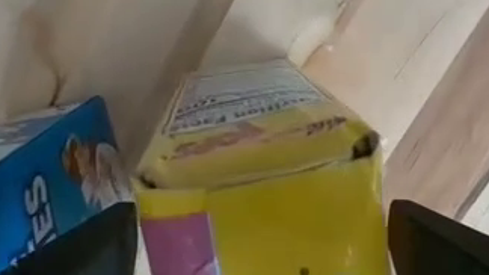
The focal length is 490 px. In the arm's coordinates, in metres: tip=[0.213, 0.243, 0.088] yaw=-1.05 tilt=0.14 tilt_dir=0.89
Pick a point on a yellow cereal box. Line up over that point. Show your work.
Yellow cereal box: at (257, 241)
Spot straight below the gripper: (267, 220)
Error right in the image: about -0.004 m
Error up in the image: about 0.008 m (measured in the arm's xy plane; from this camera angle, the point appears below the landing spot)
Image right, in the arm's axes = (cos(yaw), sin(yaw)) = (cos(-1.05), sin(-1.05)) = (0.498, -0.867)
Image up, in the arm's axes = (-sin(yaw), cos(yaw)) = (0.867, 0.498)
Move = error right * image right + error up * image up = -0.004 * (0.498, -0.867) + 0.008 * (0.867, 0.498) = (0.005, 0.007) m
New position = tip + move = (0.213, 0.243) + (0.005, 0.007) = (0.218, 0.250) m
Length of the move = sqrt(0.005^2 + 0.007^2) = 0.009 m
Lined up before moving (within 0.02 m)? 0.009 < 0.02, so yes
